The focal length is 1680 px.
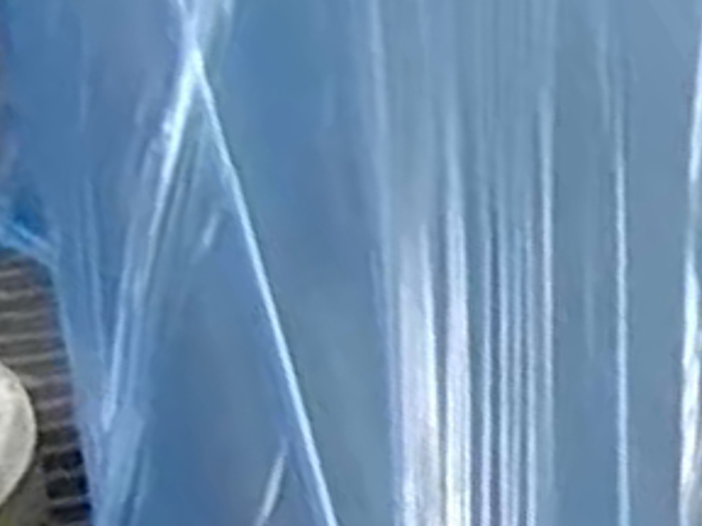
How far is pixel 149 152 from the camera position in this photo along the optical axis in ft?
3.111

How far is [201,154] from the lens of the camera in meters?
0.916

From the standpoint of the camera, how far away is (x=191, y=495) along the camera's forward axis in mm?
890

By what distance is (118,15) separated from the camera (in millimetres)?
1280

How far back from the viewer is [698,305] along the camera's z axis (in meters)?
0.562

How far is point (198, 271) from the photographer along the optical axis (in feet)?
3.013

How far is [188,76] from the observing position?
947 mm

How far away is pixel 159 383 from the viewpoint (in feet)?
3.006

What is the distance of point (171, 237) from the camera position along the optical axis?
0.926m
